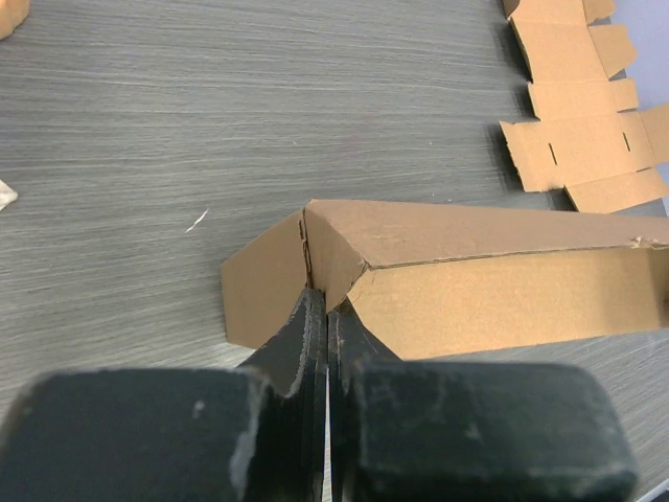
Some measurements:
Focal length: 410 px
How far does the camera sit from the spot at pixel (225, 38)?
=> about 14.1 inches
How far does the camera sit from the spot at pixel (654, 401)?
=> about 20.3 inches
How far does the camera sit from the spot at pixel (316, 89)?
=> about 15.2 inches
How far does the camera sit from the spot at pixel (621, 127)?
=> about 23.6 inches
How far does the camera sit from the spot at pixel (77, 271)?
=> about 10.9 inches
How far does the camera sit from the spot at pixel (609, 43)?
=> about 23.6 inches
